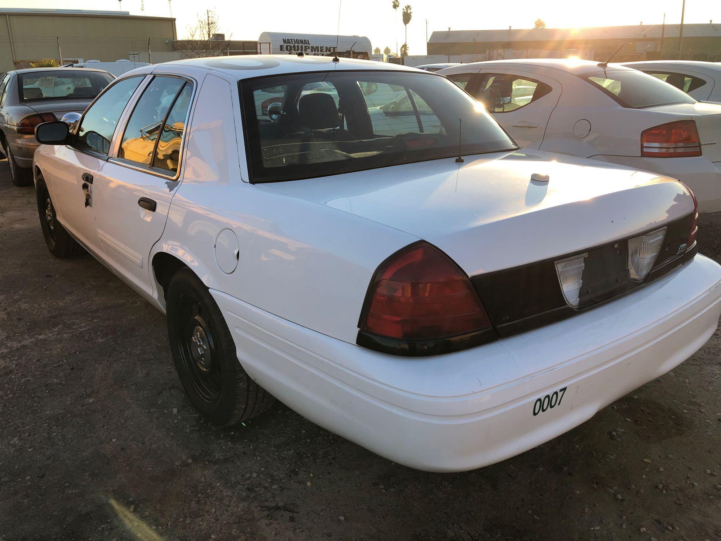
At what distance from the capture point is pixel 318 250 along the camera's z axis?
183 centimetres

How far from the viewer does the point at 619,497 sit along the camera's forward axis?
7.36 feet

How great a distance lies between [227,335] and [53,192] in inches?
114

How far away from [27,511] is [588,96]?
491cm

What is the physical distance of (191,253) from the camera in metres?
2.41

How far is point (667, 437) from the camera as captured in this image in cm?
259

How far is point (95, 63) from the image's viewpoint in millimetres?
17031

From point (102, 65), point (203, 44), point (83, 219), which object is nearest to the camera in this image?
point (83, 219)

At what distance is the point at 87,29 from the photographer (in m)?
54.1

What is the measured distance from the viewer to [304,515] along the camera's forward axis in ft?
7.14

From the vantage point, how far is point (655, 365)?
211 cm

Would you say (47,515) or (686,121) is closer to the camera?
(47,515)

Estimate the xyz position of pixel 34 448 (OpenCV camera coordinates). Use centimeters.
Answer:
(-146, 79, 259)

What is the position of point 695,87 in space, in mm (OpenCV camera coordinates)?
(4161, -2265, 7207)

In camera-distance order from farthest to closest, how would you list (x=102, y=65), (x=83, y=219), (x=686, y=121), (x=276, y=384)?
1. (x=102, y=65)
2. (x=686, y=121)
3. (x=83, y=219)
4. (x=276, y=384)

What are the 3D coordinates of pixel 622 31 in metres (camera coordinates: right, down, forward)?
(26.27, -23.99, 58.38)

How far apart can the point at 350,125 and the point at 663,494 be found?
200cm

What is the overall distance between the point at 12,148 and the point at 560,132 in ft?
23.6

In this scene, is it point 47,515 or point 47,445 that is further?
point 47,445

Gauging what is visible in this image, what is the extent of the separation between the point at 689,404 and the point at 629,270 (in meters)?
1.20

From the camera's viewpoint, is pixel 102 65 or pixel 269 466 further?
pixel 102 65

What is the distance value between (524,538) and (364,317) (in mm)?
1047

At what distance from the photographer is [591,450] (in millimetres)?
2518
